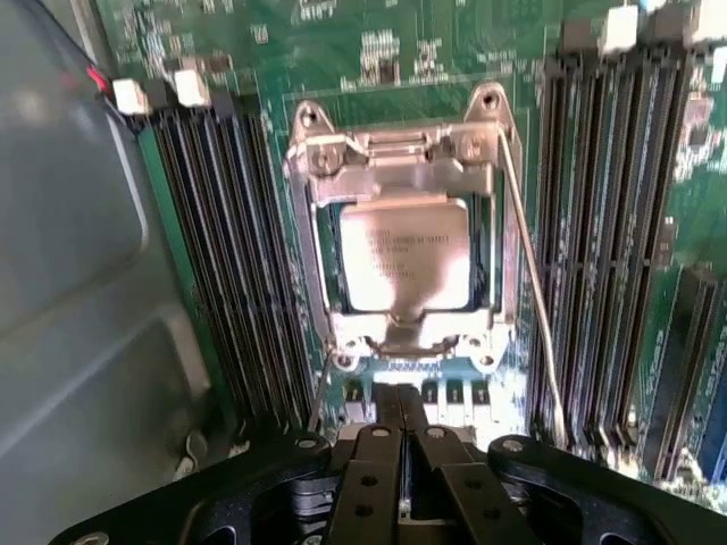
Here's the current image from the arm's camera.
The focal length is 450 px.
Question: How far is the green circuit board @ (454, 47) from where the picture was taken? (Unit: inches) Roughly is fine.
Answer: The green circuit board @ (454, 47) sits about 5 in away.

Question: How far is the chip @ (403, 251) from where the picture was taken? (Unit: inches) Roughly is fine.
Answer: The chip @ (403, 251) sits about 6 in away.

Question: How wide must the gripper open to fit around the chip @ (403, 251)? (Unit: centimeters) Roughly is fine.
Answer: I'd put it at 4 cm.

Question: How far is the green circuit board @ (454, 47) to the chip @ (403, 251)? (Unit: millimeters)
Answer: I get 65 mm.

